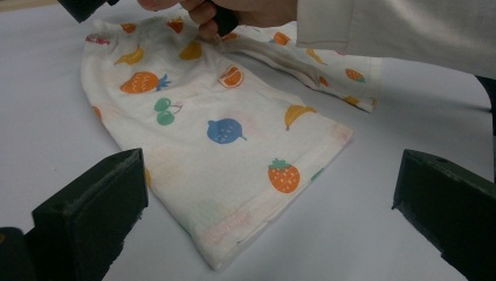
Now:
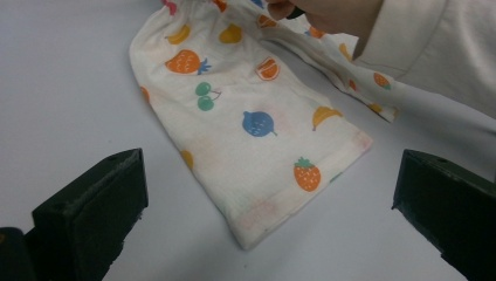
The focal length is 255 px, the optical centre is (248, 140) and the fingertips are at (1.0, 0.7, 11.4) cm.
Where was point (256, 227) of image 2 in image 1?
[227, 241]
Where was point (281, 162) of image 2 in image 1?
[253, 166]
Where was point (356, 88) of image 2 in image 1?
[327, 84]
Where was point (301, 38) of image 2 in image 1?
[264, 45]
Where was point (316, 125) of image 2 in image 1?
[289, 125]
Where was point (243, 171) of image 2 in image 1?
[210, 181]
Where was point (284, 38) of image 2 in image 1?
[247, 47]
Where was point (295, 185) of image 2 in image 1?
[271, 189]
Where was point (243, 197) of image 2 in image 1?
[210, 209]
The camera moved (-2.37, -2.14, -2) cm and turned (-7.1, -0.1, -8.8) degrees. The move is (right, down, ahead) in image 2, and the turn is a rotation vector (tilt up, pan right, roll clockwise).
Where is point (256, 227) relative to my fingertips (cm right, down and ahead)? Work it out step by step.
In image 1: (227, 241)
Lens distortion: small
Without the rotation = (227, 241) rotated by (7.1, 0.1, 8.8) degrees = (216, 202)
Parallax in x = 216 − 256 = -40 px
Pixels from centre = 216 − 248 = -32 px
Depth = (focal length × move right − pixels from centre × move ahead) ÷ parallax = (255 × (-2.37) − (-32) × (-2)) ÷ (-40) = (-604.35 − 64) ÷ (-40) = -668.35 ÷ (-40) = 16.7 cm
Right of the camera = (x − centre x) × depth ÷ focal length = (256 − 248) × 16.7 ÷ 255 = 0.5 cm
Down from the camera = (y − centre y) × depth ÷ focal length = (227 − 140) × 16.7 ÷ 255 = 5.7 cm
Offset = (right, down, depth) − fingertips = (0.5, 5.7, 16.7) − (1.0, 0.7, 11.4) = (-0.5, 5.0, 5.3) cm
Between the fingers? no
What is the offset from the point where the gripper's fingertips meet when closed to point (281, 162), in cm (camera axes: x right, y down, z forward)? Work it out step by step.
In image 1: (253, 166)
Lens distortion: small
Without the rotation = (253, 166) rotated by (7.1, 0.1, 8.8) degrees = (252, 135)
Parallax in x = 252 − 281 = -29 px
Pixels from centre = 252 − 248 = 4 px
Depth = (focal length × move right − pixels from centre × move ahead) ÷ parallax = (255 × (-2.37) − 4 × (-2)) ÷ (-29) = (-604.35 − (-8)) ÷ (-29) = -596.35 ÷ (-29) = 20.6 cm
Right of the camera = (x − centre x) × depth ÷ focal length = (281 − 248) × 20.6 ÷ 255 = 2.7 cm
Down from the camera = (y − centre y) × depth ÷ focal length = (162 − 140) × 20.6 ÷ 255 = 1.8 cm
Offset = (right, down, depth) − fingertips = (2.7, 1.8, 20.6) − (1.0, 0.7, 11.4) = (1.7, 1.1, 9.2) cm
Between the fingers? no
